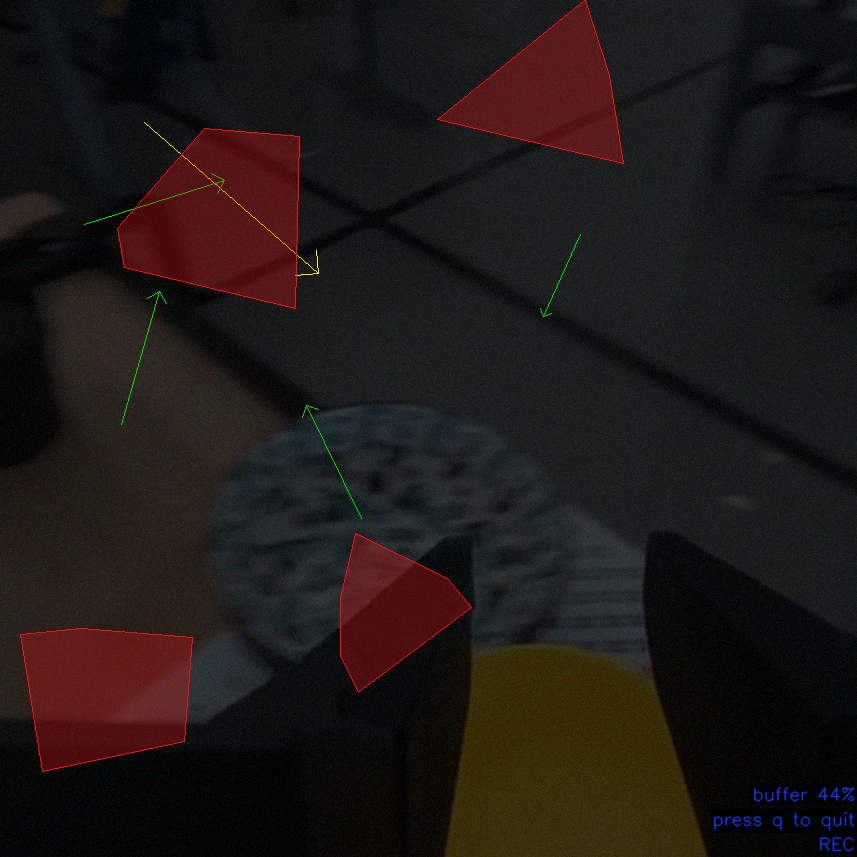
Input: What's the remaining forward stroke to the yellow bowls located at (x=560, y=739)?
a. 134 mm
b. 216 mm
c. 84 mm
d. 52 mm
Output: c
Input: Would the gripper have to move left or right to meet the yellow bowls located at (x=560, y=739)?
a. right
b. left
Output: a
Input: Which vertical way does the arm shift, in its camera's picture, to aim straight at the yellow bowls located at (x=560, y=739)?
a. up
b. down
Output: b
